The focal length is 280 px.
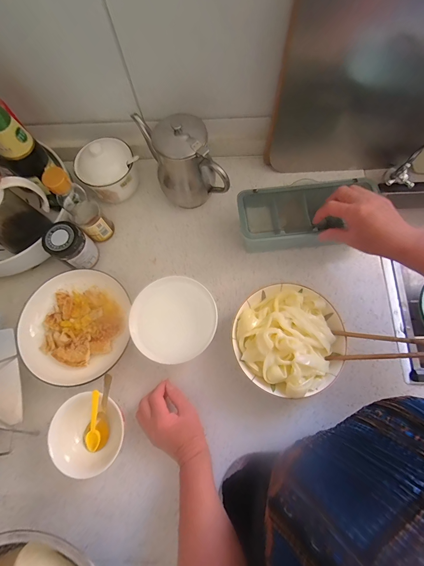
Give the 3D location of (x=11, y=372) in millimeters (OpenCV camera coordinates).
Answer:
(-342, 152, 471)

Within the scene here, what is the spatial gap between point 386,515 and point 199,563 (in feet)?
0.697

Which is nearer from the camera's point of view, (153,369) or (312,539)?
(312,539)

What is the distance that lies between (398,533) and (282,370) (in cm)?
24.2

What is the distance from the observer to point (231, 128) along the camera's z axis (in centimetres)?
56.3

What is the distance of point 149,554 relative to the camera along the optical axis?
16.34 inches

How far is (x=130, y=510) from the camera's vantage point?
1.431 feet

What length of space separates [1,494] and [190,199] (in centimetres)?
60.0

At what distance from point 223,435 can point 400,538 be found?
31.5cm

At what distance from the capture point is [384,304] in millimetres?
518

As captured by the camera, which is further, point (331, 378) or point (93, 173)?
point (93, 173)

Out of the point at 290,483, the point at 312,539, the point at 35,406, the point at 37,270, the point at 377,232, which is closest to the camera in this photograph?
the point at 312,539

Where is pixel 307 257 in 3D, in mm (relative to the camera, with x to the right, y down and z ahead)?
(188, -50, 545)

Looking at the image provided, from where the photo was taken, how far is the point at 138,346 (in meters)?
0.447

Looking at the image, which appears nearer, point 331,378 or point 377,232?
point 377,232

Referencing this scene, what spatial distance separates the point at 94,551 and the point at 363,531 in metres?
0.427

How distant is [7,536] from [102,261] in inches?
16.92

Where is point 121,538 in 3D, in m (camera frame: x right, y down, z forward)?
(-0.138, 0.391, 0.423)

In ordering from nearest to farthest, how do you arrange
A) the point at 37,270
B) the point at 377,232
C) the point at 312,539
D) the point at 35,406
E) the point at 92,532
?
the point at 312,539 < the point at 377,232 < the point at 92,532 < the point at 35,406 < the point at 37,270

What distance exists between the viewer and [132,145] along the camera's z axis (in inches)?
23.74

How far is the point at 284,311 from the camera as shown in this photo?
448mm

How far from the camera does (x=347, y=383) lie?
1.581ft

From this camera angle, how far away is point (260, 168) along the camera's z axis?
60.7 centimetres
